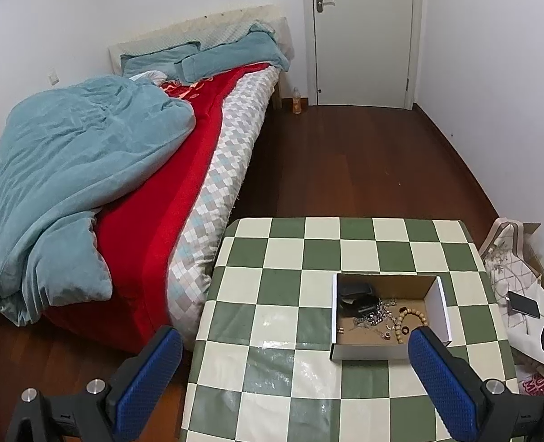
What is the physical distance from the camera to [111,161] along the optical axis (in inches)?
25.49

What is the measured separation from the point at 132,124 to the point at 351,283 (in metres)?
0.784

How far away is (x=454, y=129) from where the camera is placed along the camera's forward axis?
1.430 metres

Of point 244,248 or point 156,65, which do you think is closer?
point 244,248

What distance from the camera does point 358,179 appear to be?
4.632ft

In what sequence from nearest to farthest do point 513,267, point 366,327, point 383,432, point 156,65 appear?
point 383,432, point 366,327, point 513,267, point 156,65

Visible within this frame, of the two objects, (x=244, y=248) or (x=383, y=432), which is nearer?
(x=383, y=432)

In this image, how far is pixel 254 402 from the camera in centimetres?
34.2

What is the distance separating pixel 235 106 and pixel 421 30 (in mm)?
1744

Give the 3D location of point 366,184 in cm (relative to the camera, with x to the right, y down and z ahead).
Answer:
(48.4, -19.3, 137.1)

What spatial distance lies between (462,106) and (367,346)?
1629mm

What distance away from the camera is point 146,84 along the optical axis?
92.2 cm

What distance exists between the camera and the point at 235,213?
1.308 m

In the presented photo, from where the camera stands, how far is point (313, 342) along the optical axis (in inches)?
15.84

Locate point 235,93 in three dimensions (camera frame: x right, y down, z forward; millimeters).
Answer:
(-181, -616, 1234)

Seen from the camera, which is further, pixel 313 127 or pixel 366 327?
pixel 313 127

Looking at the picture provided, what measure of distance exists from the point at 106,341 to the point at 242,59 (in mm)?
1750

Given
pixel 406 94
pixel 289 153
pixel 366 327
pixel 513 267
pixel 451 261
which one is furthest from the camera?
pixel 406 94

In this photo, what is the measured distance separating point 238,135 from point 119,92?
0.666 meters

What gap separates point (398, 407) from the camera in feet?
0.995

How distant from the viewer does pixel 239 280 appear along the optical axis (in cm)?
50.7

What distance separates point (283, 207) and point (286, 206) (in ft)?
0.051

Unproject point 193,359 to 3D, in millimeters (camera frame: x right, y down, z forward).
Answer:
(-132, 223, 401)
